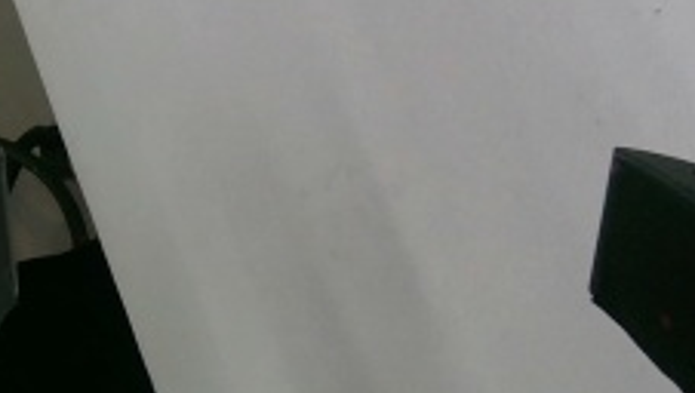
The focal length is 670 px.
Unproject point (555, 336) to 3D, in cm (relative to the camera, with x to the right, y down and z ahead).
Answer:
(5.4, 3.7, 19.3)

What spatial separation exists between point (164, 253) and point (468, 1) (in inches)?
4.51

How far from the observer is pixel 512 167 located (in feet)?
0.639

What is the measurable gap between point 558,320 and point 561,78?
0.067 m

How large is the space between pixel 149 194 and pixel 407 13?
0.092m

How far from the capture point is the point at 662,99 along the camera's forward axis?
0.646 ft

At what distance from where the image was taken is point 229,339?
0.190m

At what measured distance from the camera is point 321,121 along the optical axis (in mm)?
194

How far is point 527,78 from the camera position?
196 mm

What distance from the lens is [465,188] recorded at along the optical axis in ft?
0.637

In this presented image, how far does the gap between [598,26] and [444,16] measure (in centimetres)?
4.2

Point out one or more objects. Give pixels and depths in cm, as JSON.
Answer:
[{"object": "white sheet", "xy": [450, 78], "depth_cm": 19.5}]

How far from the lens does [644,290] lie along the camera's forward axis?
0.096m

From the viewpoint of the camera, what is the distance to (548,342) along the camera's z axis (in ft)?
0.633

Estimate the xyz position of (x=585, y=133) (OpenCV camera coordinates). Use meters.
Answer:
(0.065, -0.018, 0.196)
